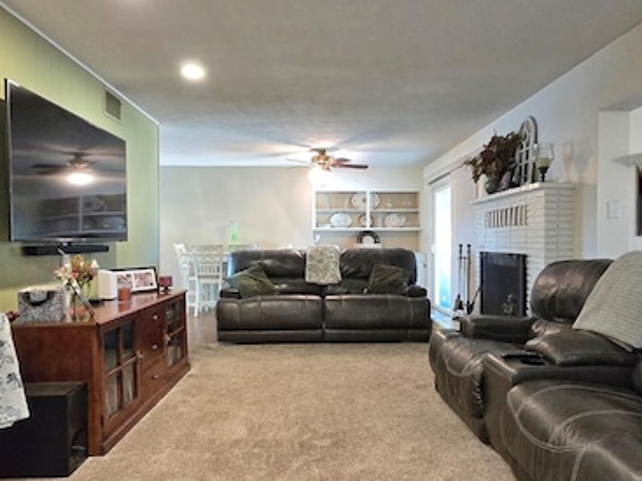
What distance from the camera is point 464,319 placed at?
3236 mm

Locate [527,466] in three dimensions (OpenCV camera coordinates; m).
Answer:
(0.81, 0.89, 1.90)

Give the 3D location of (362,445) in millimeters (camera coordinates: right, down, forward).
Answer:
(224, 1090, 2565)

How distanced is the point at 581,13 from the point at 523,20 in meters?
0.31

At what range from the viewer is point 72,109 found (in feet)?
11.7

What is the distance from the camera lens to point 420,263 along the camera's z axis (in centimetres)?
877

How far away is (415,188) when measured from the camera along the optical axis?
9206 mm

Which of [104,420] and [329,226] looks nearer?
[104,420]

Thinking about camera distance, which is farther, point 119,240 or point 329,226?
point 329,226

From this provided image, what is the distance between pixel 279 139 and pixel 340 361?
3.21 meters

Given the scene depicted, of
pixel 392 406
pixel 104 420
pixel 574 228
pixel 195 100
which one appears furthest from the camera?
pixel 195 100

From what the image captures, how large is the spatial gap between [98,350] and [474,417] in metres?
2.02

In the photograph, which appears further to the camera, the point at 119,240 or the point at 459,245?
the point at 459,245

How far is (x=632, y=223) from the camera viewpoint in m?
3.68

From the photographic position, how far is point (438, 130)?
599cm

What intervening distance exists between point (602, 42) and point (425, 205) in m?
5.67

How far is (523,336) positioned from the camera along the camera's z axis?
306 cm

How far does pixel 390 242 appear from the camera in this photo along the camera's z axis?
9256 millimetres

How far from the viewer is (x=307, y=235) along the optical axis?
29.5ft

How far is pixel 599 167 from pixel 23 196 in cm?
381

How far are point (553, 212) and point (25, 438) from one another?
12.5ft

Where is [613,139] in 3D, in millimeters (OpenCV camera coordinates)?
(2144, -740, 3586)

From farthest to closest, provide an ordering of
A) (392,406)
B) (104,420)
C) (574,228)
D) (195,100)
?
(195,100) → (574,228) → (392,406) → (104,420)
